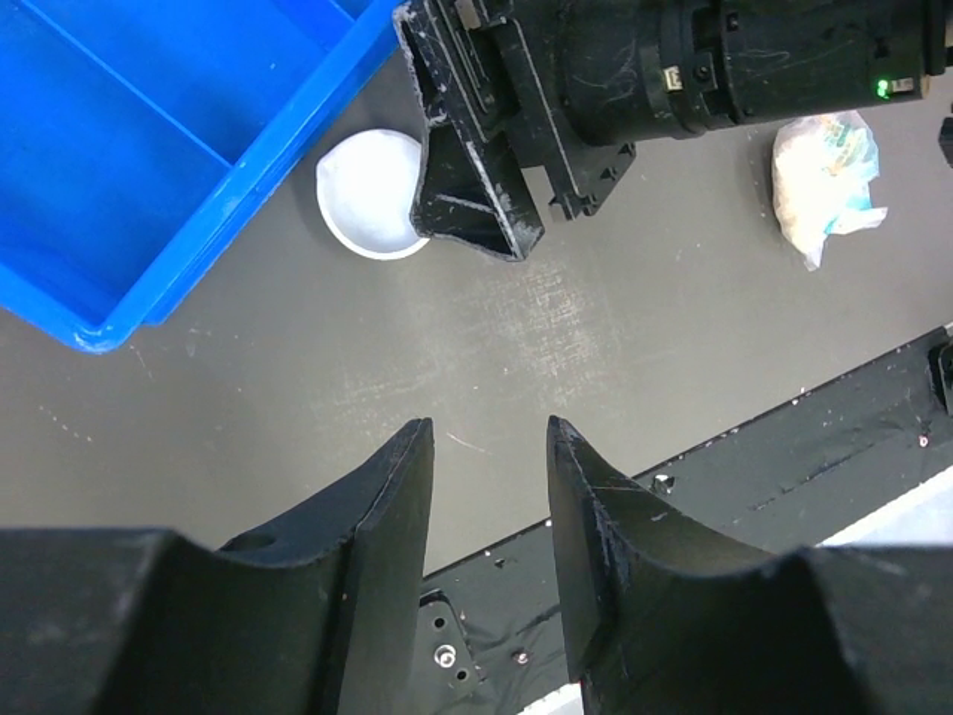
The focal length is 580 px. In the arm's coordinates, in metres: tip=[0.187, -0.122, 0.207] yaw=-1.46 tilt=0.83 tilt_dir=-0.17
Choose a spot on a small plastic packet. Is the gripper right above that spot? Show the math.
Small plastic packet: pixel (825, 155)
Going straight down, the gripper lands at: (393, 366)
Gap right in the image ≈ 0.270 m
Gap up in the image ≈ 0.129 m
Image right, in the arm's axes = (cos(yaw), sin(yaw)) = (cos(-1.46), sin(-1.46)) = (0.111, -0.994)
Image up, in the arm's axes = (-sin(yaw), cos(yaw)) = (0.994, 0.111)
Move = gap right * image right + gap up * image up = 0.270 * (0.111, -0.994) + 0.129 * (0.994, 0.111) = (0.158, -0.254) m
New position = tip + move = (0.187, -0.122) + (0.158, -0.254) = (0.345, -0.376) m
Length of the move = sqrt(0.158^2 + (-0.254)^2) = 0.299 m
Lined up (within 0.02 m)? 0.299 >= 0.02, so no
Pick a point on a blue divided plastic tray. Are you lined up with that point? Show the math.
Blue divided plastic tray: pixel (110, 207)
Going straight down, the gripper lands at: (393, 366)
Gap right in the image ≈ -0.139 m
Gap up in the image ≈ 0.083 m
Image right, in the arm's axes = (cos(yaw), sin(yaw)) = (cos(-1.46), sin(-1.46)) = (0.111, -0.994)
Image up, in the arm's axes = (-sin(yaw), cos(yaw)) = (0.994, 0.111)
Move = gap right * image right + gap up * image up = -0.139 * (0.111, -0.994) + 0.083 * (0.994, 0.111) = (0.067, 0.147) m
New position = tip + move = (0.187, -0.122) + (0.067, 0.147) = (0.254, 0.025) m
Length of the move = sqrt(0.067^2 + 0.147^2) = 0.162 m
Lined up (within 0.02 m)? 0.162 >= 0.02, so no
